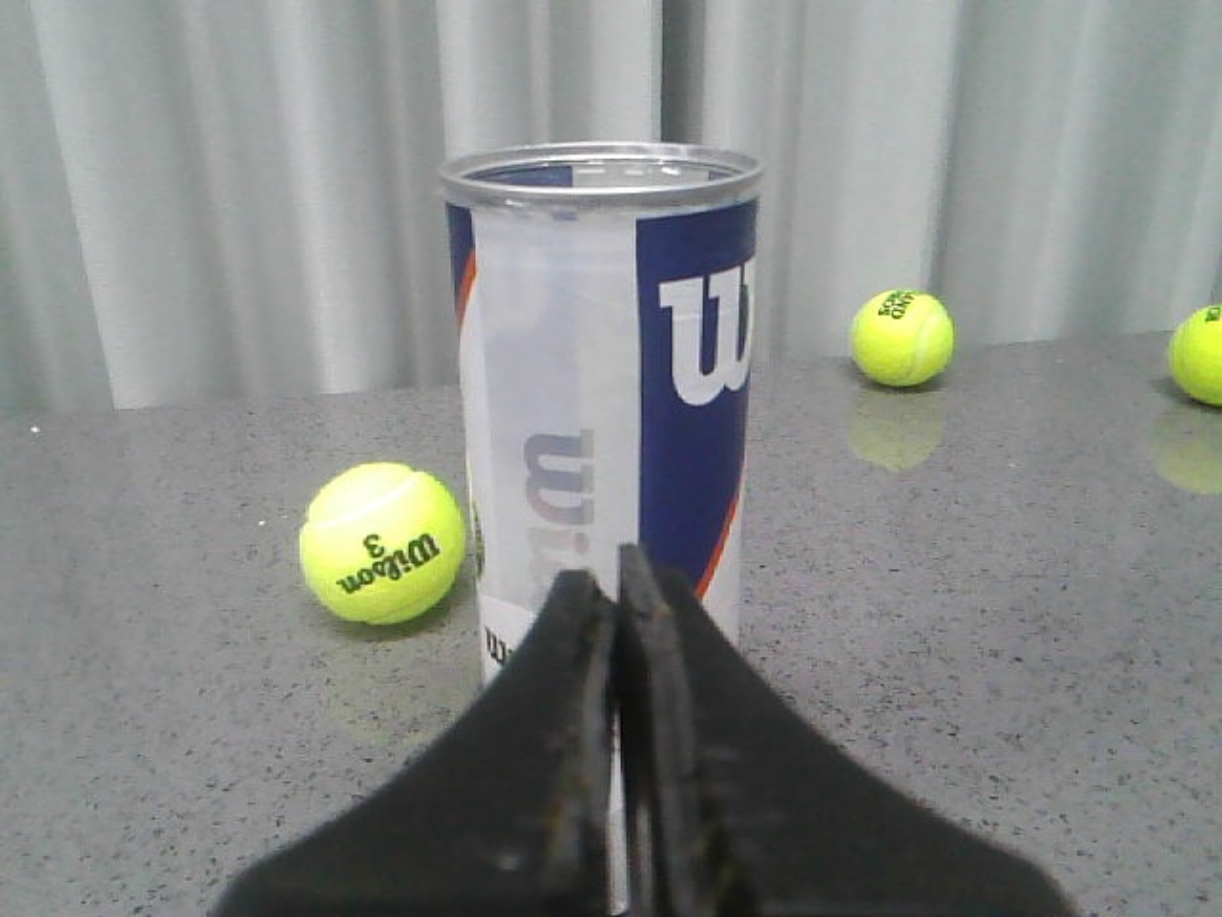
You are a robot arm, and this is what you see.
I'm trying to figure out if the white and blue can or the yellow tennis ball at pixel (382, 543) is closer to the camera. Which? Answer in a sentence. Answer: The white and blue can is closest.
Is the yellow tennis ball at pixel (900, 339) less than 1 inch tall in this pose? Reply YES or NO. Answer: NO
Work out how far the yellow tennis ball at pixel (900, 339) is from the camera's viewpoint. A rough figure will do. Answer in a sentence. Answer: The camera is 24 inches from the yellow tennis ball at pixel (900, 339).
